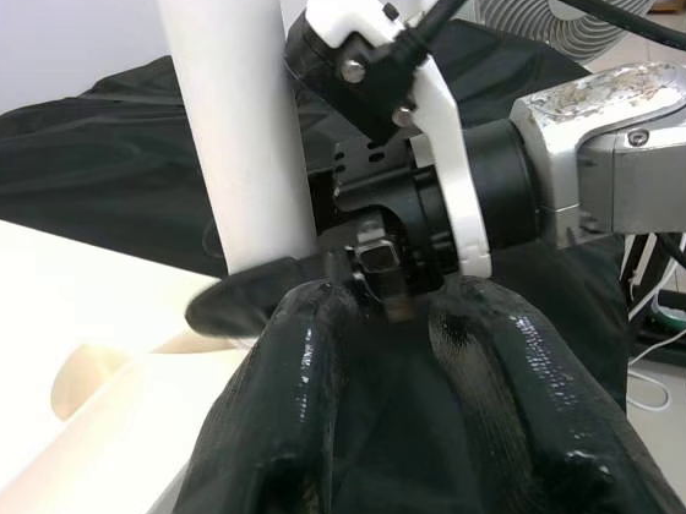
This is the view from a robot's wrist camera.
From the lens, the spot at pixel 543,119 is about 17 cm away.
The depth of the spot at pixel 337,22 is 14 cm.
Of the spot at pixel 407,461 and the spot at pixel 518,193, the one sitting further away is the spot at pixel 407,461.
